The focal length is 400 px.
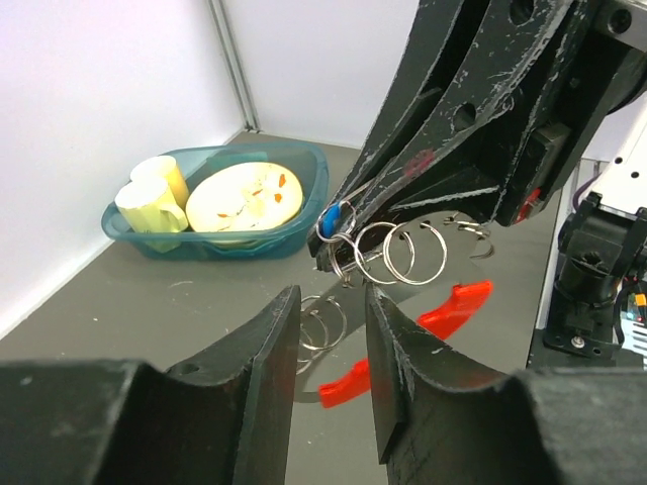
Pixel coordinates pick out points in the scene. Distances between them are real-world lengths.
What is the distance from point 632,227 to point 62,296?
0.799 metres

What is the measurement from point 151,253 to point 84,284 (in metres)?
0.120

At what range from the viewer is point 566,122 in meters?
0.141

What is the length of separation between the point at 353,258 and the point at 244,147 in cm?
64.9

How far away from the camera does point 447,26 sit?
4.99 inches

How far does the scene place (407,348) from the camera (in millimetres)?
86

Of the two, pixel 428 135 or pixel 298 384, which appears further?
pixel 298 384

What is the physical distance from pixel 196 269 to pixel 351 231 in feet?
1.789

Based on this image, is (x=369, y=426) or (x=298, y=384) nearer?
(x=369, y=426)

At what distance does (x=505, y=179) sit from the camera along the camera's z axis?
15.5 cm

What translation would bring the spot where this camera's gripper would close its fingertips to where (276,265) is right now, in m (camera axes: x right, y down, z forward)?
(-0.084, 0.016, 0.482)

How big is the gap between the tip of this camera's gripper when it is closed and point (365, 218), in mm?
31

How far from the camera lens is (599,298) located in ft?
1.560

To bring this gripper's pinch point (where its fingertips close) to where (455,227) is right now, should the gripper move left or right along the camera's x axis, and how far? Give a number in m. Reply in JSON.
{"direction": "right", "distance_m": 0.057}

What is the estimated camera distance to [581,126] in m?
0.137

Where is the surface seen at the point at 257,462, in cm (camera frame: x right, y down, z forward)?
(-1.3, 4.0, 7.2)

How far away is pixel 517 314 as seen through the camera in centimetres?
51.0

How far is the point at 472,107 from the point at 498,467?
0.379ft

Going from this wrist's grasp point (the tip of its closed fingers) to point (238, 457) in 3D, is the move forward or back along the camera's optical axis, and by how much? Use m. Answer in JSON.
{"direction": "back", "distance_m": 0.087}

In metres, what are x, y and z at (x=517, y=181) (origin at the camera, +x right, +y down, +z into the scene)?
(0.075, -0.025, 0.156)

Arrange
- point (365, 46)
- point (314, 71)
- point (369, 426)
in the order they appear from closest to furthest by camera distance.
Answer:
point (369, 426), point (365, 46), point (314, 71)

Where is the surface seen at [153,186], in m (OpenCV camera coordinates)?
(-0.284, -0.092, 0.635)

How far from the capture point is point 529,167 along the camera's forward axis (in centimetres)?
14.8

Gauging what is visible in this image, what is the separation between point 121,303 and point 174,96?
44.0 centimetres

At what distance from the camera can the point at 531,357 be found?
46.7 cm

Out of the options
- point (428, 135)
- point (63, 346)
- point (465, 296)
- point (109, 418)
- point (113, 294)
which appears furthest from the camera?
point (113, 294)

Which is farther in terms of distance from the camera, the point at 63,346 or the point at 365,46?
the point at 365,46
